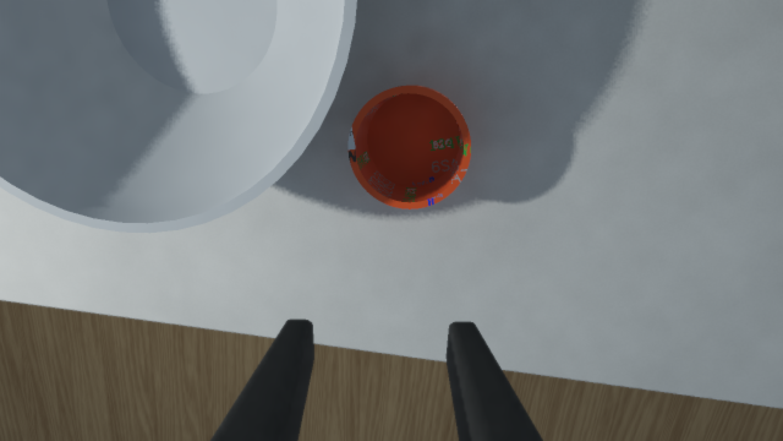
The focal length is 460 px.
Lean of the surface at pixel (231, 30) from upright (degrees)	90 degrees
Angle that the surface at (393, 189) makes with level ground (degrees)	88 degrees
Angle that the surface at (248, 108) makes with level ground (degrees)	45 degrees
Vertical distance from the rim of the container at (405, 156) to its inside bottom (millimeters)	27 mm
